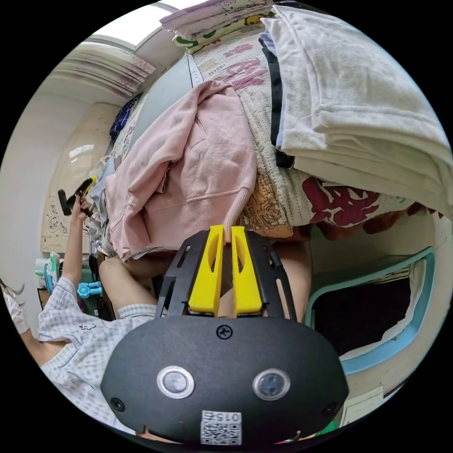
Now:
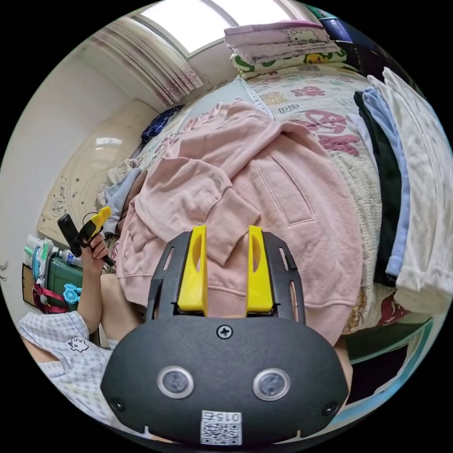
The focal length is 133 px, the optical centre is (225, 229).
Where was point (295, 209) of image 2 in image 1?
[197, 137]
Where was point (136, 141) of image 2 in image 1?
[106, 140]
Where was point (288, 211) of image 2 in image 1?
[193, 140]
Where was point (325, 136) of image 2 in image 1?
[237, 80]
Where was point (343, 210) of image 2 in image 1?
[236, 124]
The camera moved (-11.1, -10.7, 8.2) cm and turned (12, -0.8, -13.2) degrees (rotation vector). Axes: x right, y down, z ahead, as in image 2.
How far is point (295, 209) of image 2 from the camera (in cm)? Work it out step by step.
In image 1: (197, 137)
Lens distortion: too large to triangulate
Depth by eye ~ 16.9 cm
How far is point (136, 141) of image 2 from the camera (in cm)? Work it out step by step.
In image 1: (106, 140)
Lens distortion: too large to triangulate
Depth by eye ~ 118.4 cm
